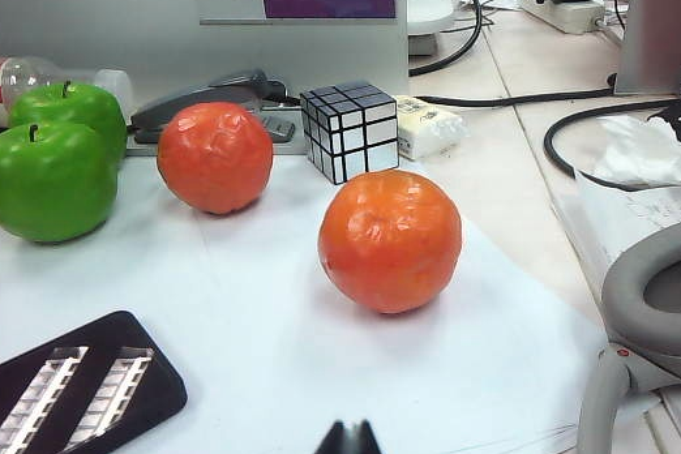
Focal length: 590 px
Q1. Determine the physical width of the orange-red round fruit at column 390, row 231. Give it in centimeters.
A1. Looks like 7.2 centimeters.

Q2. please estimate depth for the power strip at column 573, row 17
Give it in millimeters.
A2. I'd estimate 784 millimeters.

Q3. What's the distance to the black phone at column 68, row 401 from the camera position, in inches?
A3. Looks like 10.6 inches.

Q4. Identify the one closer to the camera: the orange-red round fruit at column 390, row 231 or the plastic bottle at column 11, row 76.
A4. It's the orange-red round fruit.

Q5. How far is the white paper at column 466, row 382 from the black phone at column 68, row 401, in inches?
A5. 7.2 inches or so.

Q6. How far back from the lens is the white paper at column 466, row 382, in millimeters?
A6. It's 285 millimeters away.

